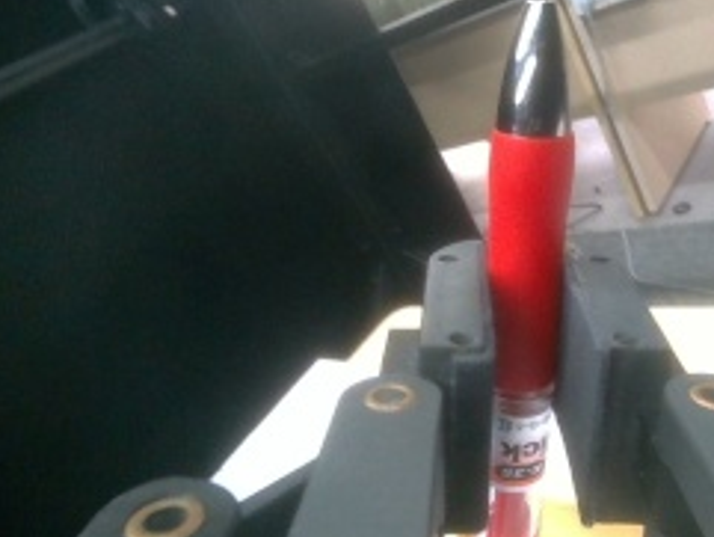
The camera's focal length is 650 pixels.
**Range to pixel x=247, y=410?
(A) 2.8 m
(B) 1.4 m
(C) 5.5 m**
B

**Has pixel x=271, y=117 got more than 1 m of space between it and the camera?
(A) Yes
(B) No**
A

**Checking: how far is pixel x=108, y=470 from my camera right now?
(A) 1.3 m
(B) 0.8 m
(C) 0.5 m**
A

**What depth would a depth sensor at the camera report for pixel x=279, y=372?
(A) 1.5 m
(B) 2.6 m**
A

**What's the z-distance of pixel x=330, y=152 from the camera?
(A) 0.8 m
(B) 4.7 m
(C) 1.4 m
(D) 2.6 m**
C

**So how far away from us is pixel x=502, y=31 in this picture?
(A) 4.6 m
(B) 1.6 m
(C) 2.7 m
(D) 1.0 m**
B

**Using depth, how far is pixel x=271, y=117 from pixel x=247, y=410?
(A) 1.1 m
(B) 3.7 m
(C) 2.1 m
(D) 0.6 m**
D

